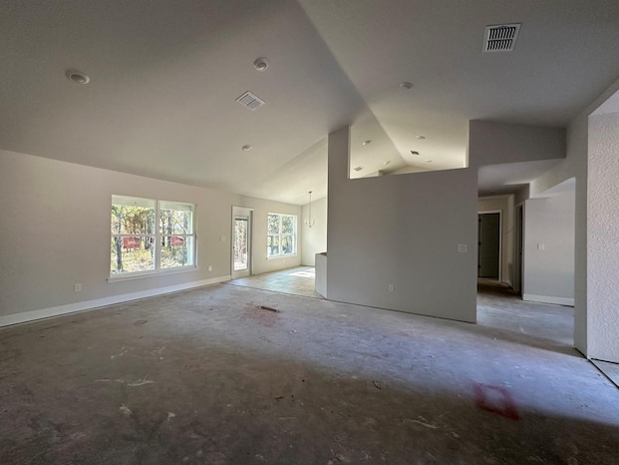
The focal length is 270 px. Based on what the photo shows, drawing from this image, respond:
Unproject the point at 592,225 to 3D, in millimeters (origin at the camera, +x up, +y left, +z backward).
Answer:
(82, -3108, -2925)

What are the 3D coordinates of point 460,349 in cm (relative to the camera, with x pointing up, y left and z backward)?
(-137, -176, -312)

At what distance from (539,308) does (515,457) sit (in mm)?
4418

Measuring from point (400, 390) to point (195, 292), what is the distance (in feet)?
15.7

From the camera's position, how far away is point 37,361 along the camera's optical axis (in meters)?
2.73

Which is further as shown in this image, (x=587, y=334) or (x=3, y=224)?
(x=3, y=224)

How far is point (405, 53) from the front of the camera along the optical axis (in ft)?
9.03

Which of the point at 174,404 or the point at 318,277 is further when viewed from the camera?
the point at 318,277

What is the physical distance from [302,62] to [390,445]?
3.76m

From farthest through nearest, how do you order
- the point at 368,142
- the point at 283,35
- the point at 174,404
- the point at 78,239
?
the point at 368,142 → the point at 78,239 → the point at 283,35 → the point at 174,404

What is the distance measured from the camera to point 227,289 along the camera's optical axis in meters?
6.15

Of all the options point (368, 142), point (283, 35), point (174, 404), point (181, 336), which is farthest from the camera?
point (368, 142)

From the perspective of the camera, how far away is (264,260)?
875cm

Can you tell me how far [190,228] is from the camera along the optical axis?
6415 mm

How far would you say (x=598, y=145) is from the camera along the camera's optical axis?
2906 millimetres

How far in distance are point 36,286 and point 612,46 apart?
7.10 m

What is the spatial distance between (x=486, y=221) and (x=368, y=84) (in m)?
6.95

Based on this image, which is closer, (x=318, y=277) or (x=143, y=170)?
(x=143, y=170)

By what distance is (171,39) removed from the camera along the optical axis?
2603 mm

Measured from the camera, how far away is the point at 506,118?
12.0 feet

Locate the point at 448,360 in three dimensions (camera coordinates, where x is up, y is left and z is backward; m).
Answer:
(-1.36, -1.47, -2.84)

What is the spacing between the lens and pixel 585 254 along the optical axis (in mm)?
2975

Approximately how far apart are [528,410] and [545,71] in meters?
3.03
